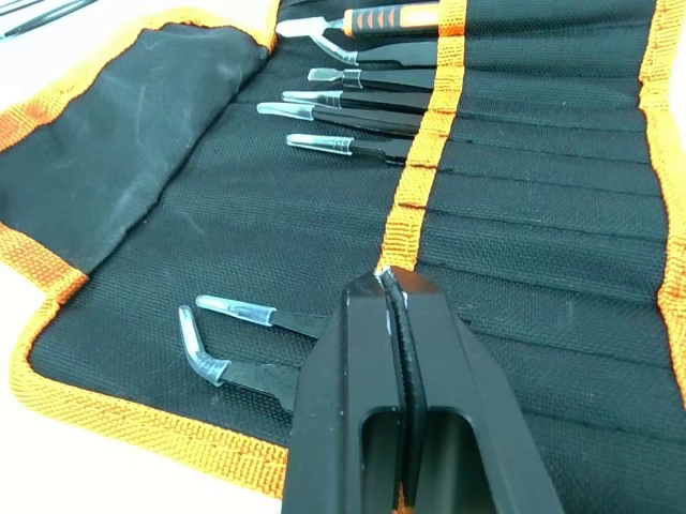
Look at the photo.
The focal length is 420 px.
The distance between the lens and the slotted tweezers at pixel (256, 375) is 10.2 cm.
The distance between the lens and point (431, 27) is 16.4 cm.
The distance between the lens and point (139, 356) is 11.1 cm.
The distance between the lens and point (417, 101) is 15.4 cm.
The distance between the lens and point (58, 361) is 11.1 cm.
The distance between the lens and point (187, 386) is 10.4 cm.
